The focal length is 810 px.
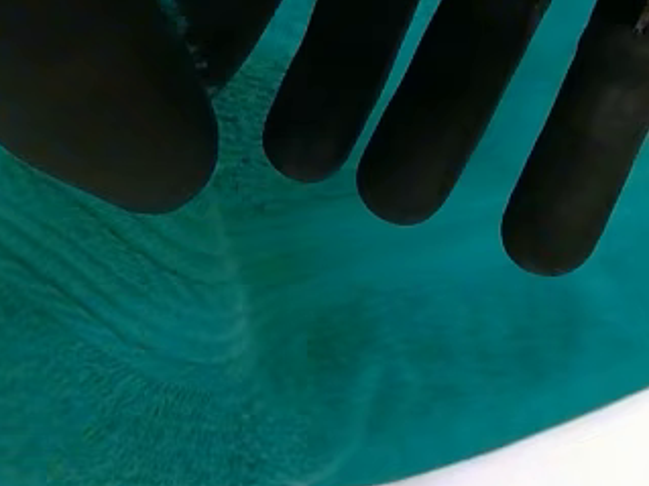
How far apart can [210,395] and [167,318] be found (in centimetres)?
2.8

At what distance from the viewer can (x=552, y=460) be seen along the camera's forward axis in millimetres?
328

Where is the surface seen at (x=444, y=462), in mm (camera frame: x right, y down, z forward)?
(44, 81, 295)

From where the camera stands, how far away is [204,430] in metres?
0.24

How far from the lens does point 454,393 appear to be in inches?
11.88

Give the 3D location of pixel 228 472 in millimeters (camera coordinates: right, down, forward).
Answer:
(-30, 71, 246)

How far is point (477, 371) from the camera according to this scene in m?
0.31

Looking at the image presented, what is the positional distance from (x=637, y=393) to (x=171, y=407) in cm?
22.2

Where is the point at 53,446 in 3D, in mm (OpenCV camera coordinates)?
(-75, 56, 219)

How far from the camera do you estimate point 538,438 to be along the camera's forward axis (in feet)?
1.07

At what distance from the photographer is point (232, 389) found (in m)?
0.25

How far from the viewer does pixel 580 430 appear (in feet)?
1.11

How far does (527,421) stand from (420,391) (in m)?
0.06

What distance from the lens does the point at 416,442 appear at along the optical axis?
0.943ft

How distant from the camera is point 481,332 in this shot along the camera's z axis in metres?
0.32
